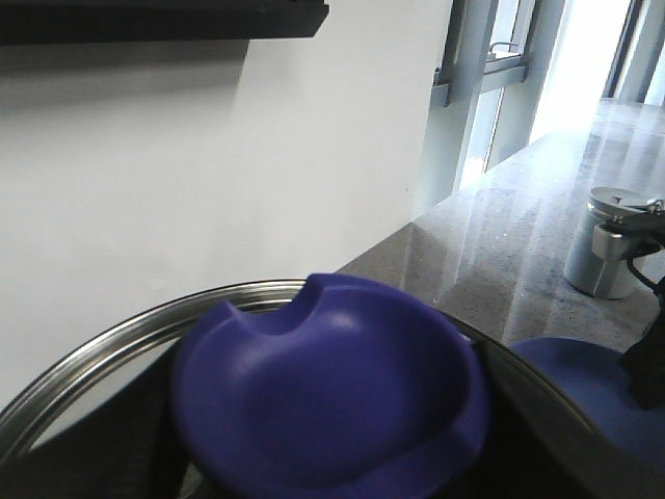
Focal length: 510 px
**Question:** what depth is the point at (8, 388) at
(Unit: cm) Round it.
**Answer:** 33

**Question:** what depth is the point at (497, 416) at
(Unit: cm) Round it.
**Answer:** 9

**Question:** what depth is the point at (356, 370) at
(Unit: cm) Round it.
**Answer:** 10

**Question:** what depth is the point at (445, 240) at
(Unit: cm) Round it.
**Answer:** 77

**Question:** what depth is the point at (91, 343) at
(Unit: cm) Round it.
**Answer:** 17

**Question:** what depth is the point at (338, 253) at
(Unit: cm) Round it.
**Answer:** 65

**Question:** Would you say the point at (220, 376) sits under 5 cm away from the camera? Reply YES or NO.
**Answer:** NO.

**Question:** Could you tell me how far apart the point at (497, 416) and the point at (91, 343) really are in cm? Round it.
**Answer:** 13

